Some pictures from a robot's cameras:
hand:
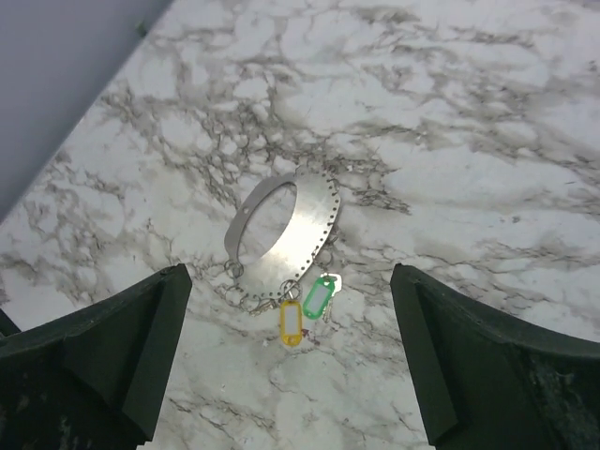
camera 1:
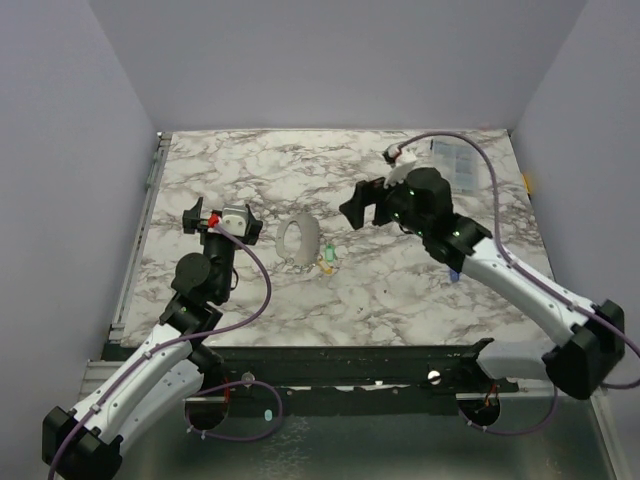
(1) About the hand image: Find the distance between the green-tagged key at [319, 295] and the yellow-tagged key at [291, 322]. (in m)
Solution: 0.042 m
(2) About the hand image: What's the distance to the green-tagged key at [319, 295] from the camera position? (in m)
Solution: 0.396 m
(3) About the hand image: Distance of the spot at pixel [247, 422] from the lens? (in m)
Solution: 0.374 m
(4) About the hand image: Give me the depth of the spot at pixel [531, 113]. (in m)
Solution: 0.402 m
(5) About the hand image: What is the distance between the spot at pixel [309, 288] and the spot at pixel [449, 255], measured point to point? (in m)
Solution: 0.150 m
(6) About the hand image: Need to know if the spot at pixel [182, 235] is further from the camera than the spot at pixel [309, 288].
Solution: yes
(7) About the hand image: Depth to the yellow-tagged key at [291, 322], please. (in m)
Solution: 0.394 m
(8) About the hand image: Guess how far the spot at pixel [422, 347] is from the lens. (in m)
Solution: 0.114 m
